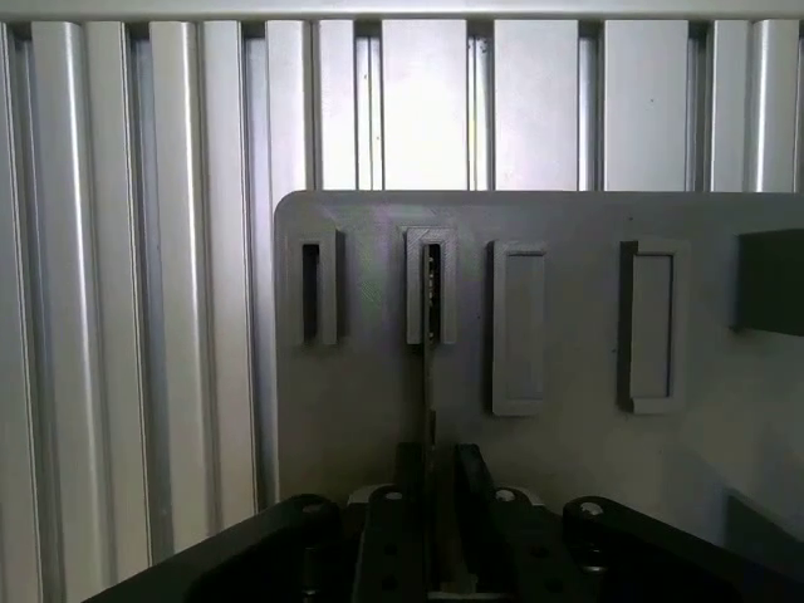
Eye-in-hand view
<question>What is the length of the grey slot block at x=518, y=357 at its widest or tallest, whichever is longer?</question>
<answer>Judging from the image, the grey slot block at x=518, y=357 is about 2.2 inches long.</answer>
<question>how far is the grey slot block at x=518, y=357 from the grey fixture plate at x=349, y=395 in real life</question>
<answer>The grey fixture plate at x=349, y=395 and the grey slot block at x=518, y=357 sit about 2.3 inches from each other.</answer>
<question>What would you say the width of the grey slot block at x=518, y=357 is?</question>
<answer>The grey slot block at x=518, y=357 is approximately 0.7 inches in width.</answer>
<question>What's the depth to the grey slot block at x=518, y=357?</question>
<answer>The grey slot block at x=518, y=357 appears at a camera distance of 6.5 inches.</answer>
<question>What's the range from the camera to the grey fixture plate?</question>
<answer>Seen from the camera, the grey fixture plate lies at a depth of 6.7 inches.</answer>
